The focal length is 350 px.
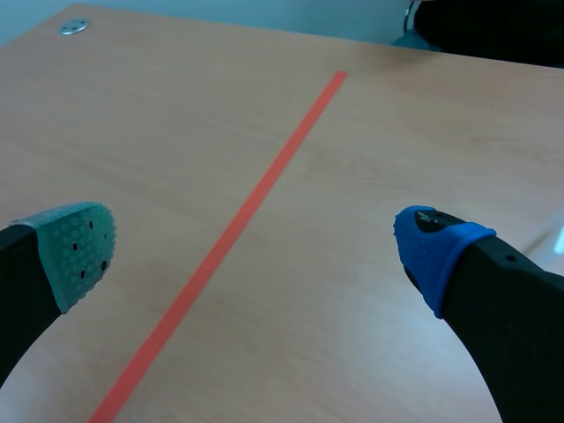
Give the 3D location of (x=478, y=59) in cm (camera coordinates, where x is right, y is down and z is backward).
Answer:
(29.9, -23.7, -53.5)

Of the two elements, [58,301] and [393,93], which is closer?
[58,301]

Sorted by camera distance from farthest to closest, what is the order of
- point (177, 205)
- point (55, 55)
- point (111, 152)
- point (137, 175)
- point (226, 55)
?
point (55, 55) > point (226, 55) > point (111, 152) > point (137, 175) > point (177, 205)

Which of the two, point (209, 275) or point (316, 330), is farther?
point (209, 275)

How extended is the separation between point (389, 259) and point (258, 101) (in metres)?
0.326

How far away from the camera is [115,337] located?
35.3cm

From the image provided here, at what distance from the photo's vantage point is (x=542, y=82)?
1.595 feet

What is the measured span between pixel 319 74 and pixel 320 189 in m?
0.241

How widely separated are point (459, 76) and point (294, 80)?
25.4 centimetres

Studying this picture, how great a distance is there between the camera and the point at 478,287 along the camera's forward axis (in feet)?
0.258

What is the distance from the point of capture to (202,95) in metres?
0.578

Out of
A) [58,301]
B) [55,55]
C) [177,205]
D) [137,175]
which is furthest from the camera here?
[55,55]

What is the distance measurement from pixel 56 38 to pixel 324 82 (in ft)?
2.215

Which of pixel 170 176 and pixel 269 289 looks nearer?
pixel 269 289

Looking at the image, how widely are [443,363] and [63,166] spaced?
0.565m

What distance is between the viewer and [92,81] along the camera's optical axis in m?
0.657

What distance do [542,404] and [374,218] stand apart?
1.103ft

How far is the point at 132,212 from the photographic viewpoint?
0.449 metres

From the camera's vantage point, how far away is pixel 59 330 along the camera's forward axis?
0.366 m

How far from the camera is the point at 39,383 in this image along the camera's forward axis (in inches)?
13.23

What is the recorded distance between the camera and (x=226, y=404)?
0.304 metres

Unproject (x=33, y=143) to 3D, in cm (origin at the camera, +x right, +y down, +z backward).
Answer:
(-42.6, -11.2, -56.9)

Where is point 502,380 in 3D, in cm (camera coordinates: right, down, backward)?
(4.6, 3.7, -7.3)
